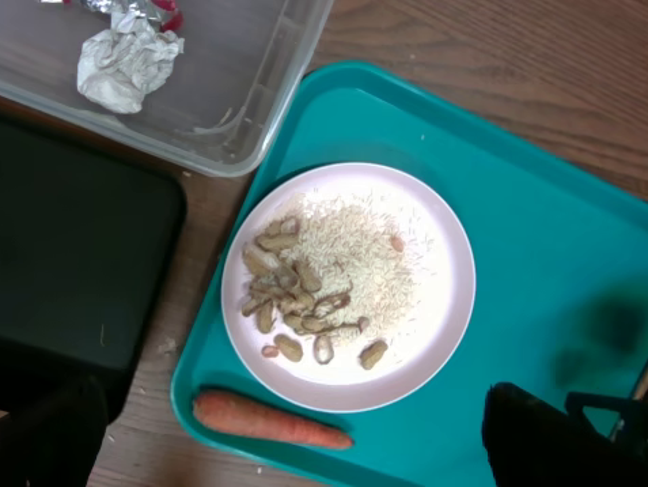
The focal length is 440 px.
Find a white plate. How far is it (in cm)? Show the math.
Position in the image: (344, 391)
Edge pixels: (222, 287), (474, 287)
Apparent size = 474 - 222 = 252 px
True size ≈ 18.6 cm
Depth = focal length * true size / apparent size = 440 * 18.6 / 252 = 32.5 cm
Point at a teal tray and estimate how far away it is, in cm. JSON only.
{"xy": [588, 260], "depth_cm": 35.7}
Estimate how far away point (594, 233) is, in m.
0.354
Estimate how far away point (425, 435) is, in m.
0.368
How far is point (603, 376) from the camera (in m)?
0.378
